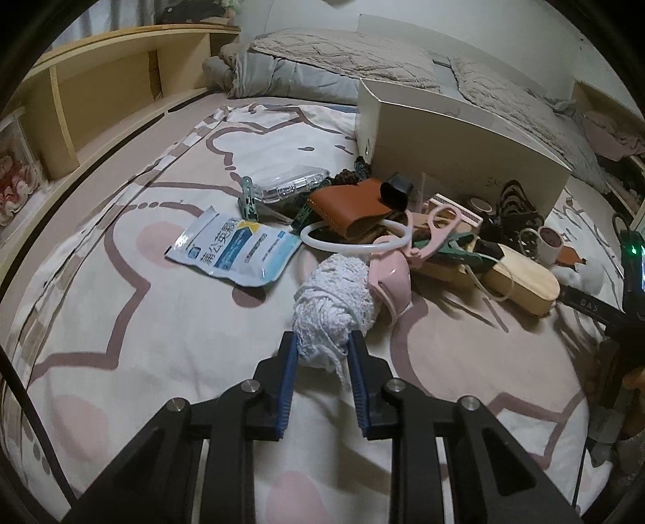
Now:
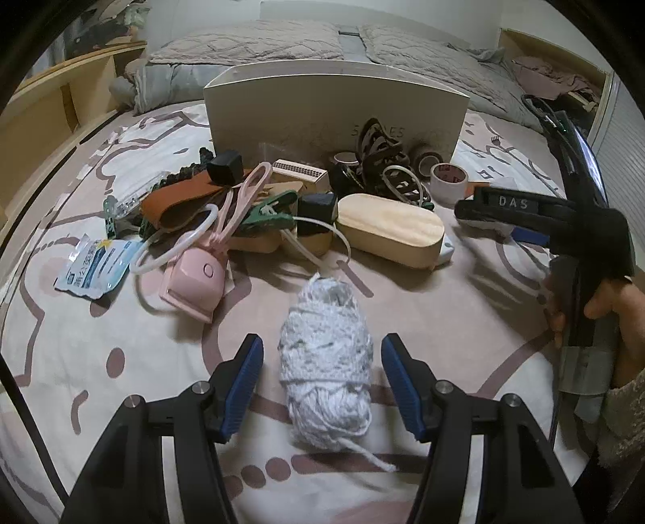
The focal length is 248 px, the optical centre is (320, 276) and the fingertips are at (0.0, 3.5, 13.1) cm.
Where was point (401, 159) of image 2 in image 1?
[534, 224]
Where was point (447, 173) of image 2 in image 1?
[546, 235]
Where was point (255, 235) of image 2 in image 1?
[443, 264]
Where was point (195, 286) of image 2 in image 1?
[402, 290]
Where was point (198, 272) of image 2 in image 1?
[404, 276]
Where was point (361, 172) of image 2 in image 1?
[499, 224]
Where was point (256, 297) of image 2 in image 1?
[431, 319]
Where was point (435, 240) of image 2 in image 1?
[554, 296]
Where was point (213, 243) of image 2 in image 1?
[414, 257]
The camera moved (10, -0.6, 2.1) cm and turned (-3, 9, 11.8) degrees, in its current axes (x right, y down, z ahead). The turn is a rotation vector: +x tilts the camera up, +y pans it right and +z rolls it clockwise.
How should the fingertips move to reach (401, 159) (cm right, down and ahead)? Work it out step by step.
Match in image 1: (534, 224)
Lens distortion: too large to triangulate
Depth by eye ≈ 17.5 cm
Right of the camera ≈ 6.5 cm
Down from the camera ≈ -9.4 cm
From the fingertips = (right, down, depth) − fingertips = (6.5, -9.4, 17.5) − (0.0, 3.5, 13.1) = (6.5, -12.9, 4.4) cm
Between the fingers? no
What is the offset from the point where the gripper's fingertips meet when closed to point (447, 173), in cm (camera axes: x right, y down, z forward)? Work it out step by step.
Match in image 1: (546, 235)
Lens distortion: too large to triangulate
Depth by eye ≈ 24.3 cm
Right of the camera ≈ 14.8 cm
Down from the camera ≈ -11.9 cm
From the fingertips = (right, down, depth) − fingertips = (14.8, -11.9, 24.3) − (0.0, 3.5, 13.1) = (14.8, -15.4, 11.2) cm
Between the fingers? no
